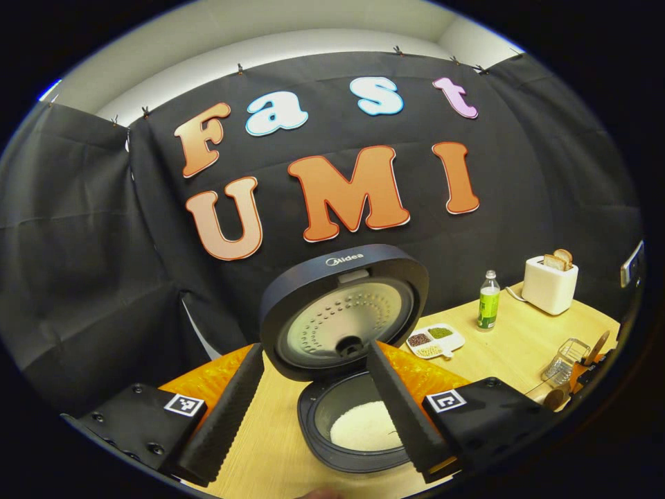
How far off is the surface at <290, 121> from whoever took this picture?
The estimated depth of the surface at <290, 121> from the camera is 63.8 centimeters.
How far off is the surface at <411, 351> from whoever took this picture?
The estimated depth of the surface at <411, 351> from the camera is 54.4 centimeters.
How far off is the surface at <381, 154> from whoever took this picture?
The estimated depth of the surface at <381, 154> from the camera is 63.8 centimeters.
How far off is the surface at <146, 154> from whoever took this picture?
The estimated depth of the surface at <146, 154> from the camera is 67.6 centimeters.
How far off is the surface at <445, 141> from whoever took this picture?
The estimated depth of the surface at <445, 141> from the camera is 62.5 centimeters.
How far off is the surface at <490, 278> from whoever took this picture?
The estimated depth of the surface at <490, 278> from the camera is 50.8 centimeters.
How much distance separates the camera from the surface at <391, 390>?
Along the camera's viewing axis, the surface at <391, 390> is 9.0 centimeters out.
